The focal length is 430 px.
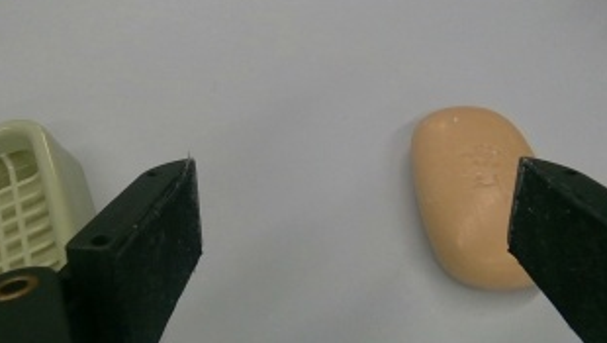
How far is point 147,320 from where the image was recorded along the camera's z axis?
7.5 centimetres

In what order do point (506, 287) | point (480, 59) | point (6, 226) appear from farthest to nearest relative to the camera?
point (480, 59)
point (6, 226)
point (506, 287)

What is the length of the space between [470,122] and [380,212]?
0.199 feet

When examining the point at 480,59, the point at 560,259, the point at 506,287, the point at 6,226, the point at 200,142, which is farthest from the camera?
the point at 480,59

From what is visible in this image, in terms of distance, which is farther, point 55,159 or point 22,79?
point 22,79

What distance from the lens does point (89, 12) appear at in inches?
11.83

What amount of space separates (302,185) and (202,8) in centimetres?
16.3

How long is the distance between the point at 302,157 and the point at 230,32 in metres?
0.114

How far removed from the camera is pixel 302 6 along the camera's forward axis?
29.1 cm

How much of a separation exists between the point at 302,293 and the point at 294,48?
0.511 ft

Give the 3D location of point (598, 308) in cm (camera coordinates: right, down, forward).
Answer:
(5.1, 2.4, 7.3)

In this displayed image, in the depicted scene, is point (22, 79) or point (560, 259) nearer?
point (560, 259)

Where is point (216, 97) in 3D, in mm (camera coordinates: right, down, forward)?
(-51, -44, 249)

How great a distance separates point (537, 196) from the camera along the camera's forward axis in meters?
0.087

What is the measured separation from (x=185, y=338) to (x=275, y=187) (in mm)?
79

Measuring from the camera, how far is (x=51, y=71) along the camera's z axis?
270mm

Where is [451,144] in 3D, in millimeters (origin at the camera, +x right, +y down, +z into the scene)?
(68, -13, 195)

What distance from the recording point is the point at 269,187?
21.4 centimetres

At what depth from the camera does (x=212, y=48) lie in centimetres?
27.3

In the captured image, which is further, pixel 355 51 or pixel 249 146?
pixel 355 51

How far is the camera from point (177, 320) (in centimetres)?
18.1

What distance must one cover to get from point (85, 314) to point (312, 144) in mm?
169

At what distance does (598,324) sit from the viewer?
0.073 metres
